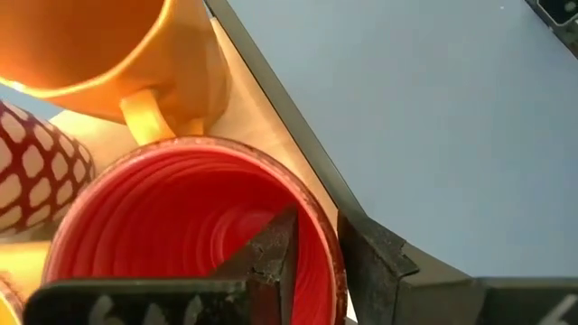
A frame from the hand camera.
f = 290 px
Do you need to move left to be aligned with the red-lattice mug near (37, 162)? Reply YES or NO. YES.
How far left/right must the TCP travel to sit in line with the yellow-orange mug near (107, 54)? Left 11 centimeters.
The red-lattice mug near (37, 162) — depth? Approximately 15 centimeters.
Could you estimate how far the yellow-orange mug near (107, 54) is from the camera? Approximately 16 centimeters.
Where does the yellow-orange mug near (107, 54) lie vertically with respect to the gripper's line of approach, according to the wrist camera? Up 6 centimeters.
